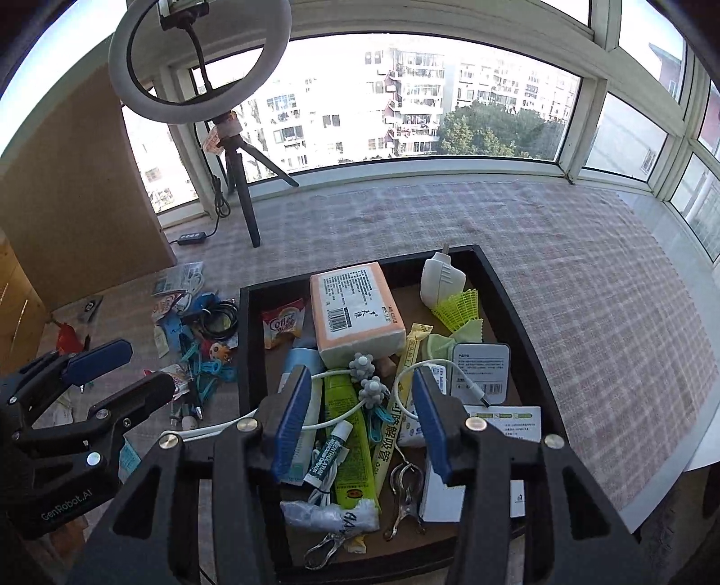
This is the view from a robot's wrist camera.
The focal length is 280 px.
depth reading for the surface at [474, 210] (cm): 48
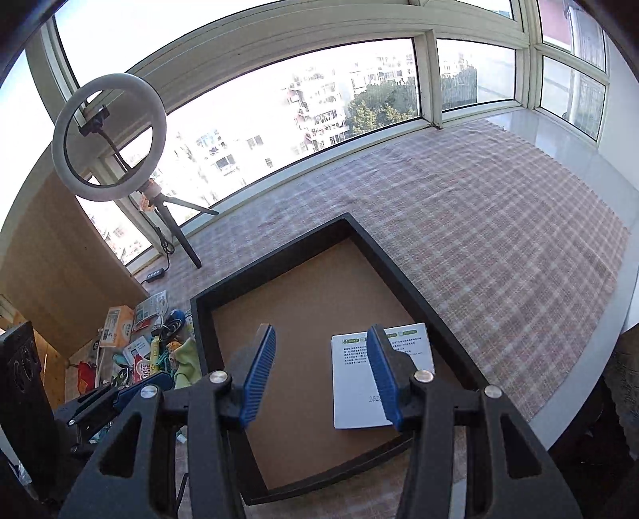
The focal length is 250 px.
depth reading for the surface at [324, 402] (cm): 29
